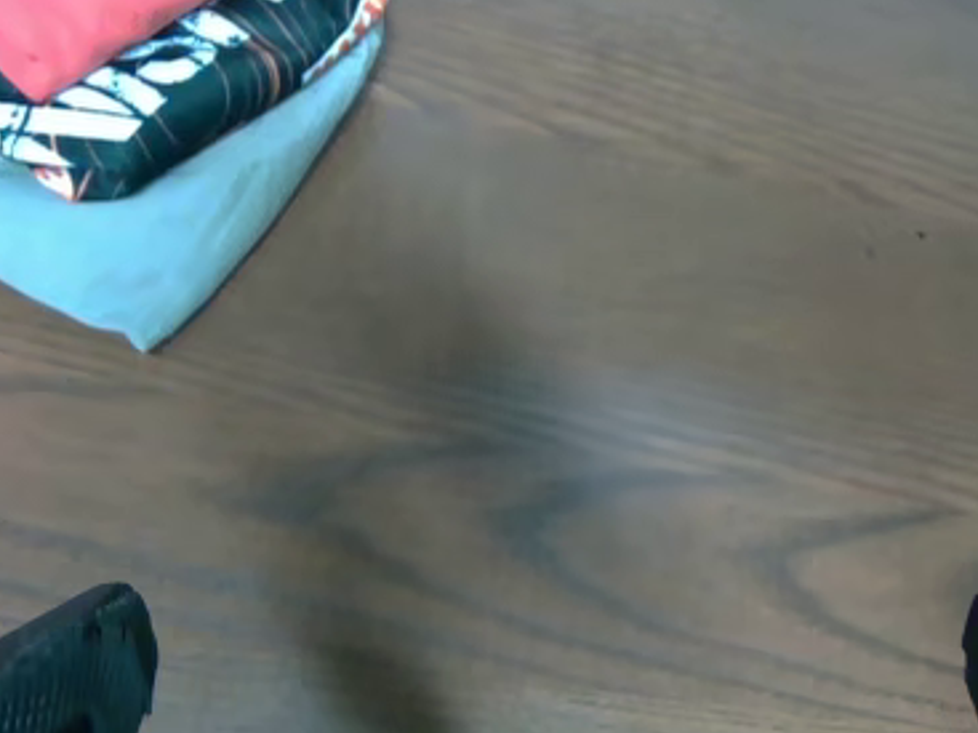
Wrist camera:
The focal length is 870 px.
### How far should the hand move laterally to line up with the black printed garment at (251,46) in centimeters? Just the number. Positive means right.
-13.9

